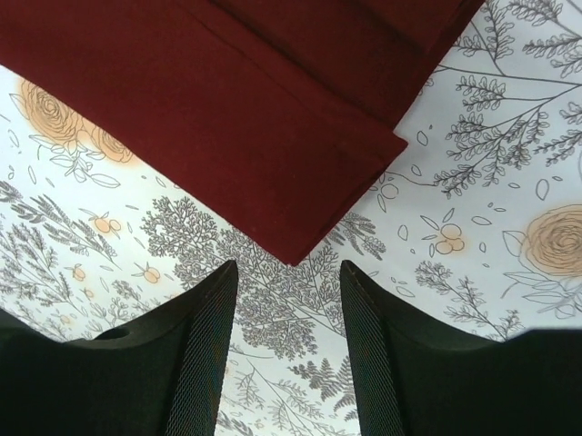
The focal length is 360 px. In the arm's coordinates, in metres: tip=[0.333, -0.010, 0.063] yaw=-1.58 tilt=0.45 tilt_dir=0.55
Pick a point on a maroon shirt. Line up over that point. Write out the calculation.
Maroon shirt: pixel (236, 118)
Spot straight below the gripper: (310, 220)
Offset right in the picture ≈ -0.038 m
Offset up in the picture ≈ 0.050 m
Picture right, in the arm's axes = (cos(yaw), sin(yaw)) = (cos(-1.58), sin(-1.58)) = (-0.009, -1.000)
Picture up, in the arm's axes = (-sin(yaw), cos(yaw)) = (1.000, -0.009)
Move = offset right × picture right + offset up × picture up = -0.038 × (-0.009, -1.000) + 0.050 × (1.000, -0.009) = (0.050, 0.038) m
Target = tip + move = (0.333, -0.010) + (0.050, 0.038) = (0.383, 0.028) m
Distance to move = √(0.050² + 0.038²) = 0.063 m
Lined up to begin with (within 0.02 m)? 0.063 ≥ 0.02, so no
